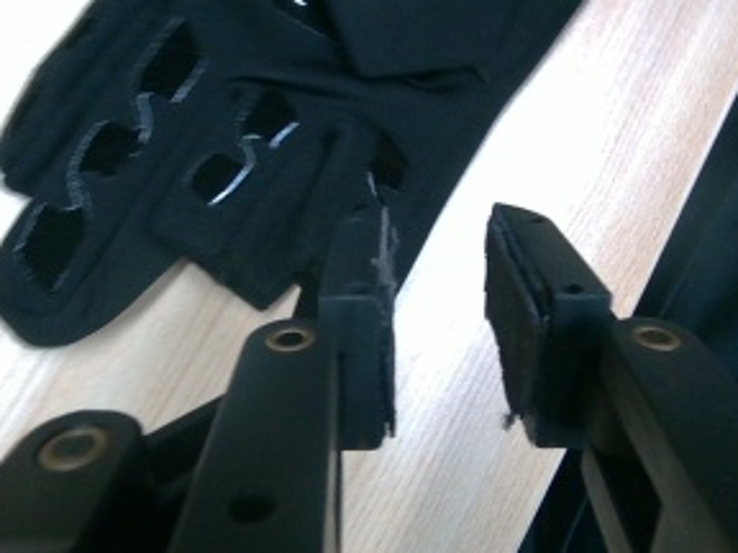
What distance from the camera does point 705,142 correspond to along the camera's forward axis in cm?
17.8

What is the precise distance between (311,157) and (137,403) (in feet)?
0.246

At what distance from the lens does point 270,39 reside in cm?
13.5

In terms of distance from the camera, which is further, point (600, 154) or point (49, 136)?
point (600, 154)

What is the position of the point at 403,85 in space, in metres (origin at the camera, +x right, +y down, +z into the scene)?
(0.009, -0.050, 0.143)

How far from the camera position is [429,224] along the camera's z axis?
0.476 ft

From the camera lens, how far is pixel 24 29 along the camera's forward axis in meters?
0.136

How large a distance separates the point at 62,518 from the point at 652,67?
0.193m

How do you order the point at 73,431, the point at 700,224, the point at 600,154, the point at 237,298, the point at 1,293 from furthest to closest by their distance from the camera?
the point at 700,224 > the point at 600,154 > the point at 237,298 > the point at 1,293 > the point at 73,431

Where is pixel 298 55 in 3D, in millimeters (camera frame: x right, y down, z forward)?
(-17, -55, 137)

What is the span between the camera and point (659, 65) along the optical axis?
0.571 feet

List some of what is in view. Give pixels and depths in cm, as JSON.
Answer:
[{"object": "glove", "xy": [180, 124], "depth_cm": 13.1}]

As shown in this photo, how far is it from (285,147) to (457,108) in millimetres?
48

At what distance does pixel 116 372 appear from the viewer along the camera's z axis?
5.56 inches

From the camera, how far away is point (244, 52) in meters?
0.134

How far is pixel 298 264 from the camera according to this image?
0.440 feet

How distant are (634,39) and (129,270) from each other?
0.540 ft

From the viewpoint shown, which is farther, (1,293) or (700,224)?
(700,224)
